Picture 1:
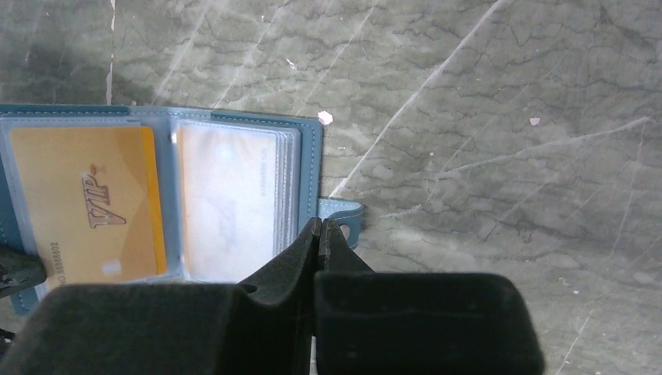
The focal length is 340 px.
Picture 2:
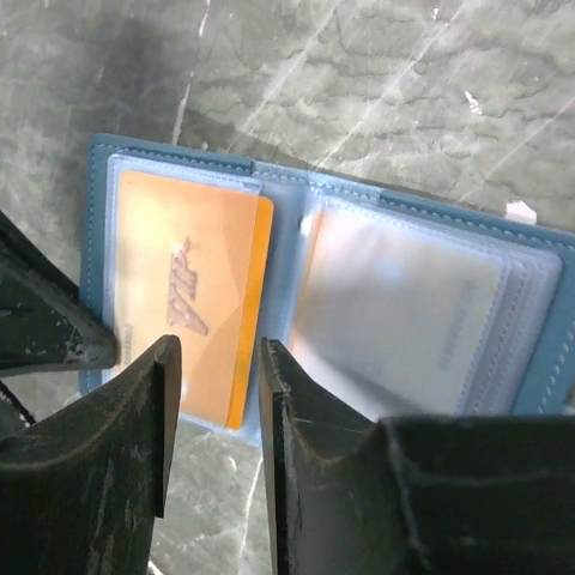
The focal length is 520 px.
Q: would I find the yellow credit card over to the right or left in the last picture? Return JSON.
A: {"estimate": "left"}
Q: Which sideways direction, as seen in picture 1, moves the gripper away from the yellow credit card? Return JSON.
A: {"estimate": "right"}
